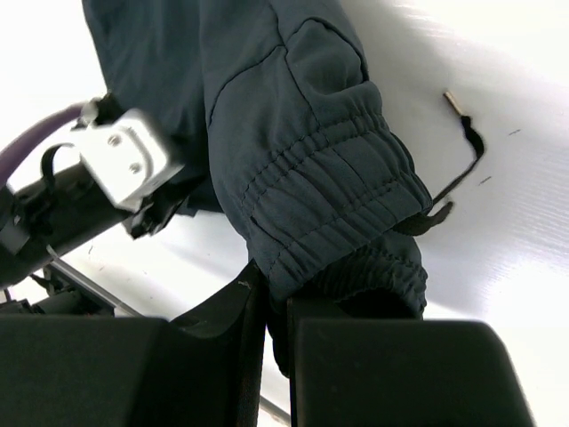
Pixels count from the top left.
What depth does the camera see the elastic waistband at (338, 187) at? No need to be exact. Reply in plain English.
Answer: Roughly 0.11 m from the viewpoint.
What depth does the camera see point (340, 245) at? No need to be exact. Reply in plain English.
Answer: Roughly 0.10 m from the viewpoint.
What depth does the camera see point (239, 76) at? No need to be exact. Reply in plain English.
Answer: Roughly 0.17 m from the viewpoint.
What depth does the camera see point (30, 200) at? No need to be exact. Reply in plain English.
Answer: Roughly 0.23 m from the viewpoint.
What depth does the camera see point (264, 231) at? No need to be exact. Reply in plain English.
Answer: Roughly 0.11 m from the viewpoint.
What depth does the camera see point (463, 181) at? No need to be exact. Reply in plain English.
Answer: Roughly 0.25 m from the viewpoint.
